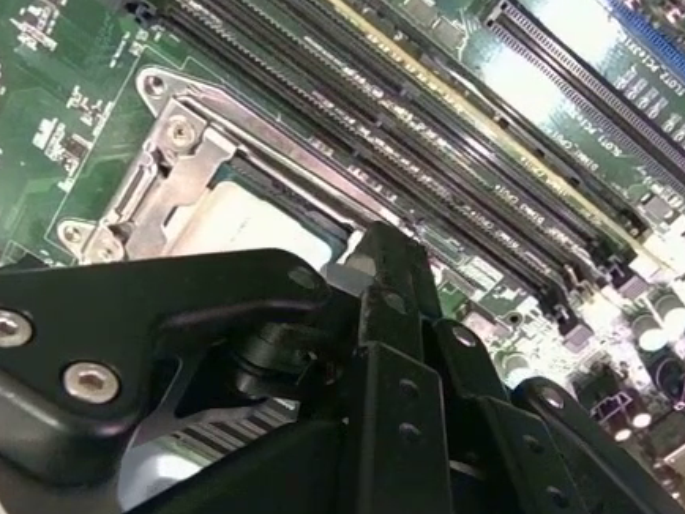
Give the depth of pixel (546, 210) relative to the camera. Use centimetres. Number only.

17.6

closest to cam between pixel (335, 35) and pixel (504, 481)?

pixel (504, 481)

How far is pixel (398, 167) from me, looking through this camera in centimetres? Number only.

17.7

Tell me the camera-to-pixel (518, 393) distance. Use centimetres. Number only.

11.7

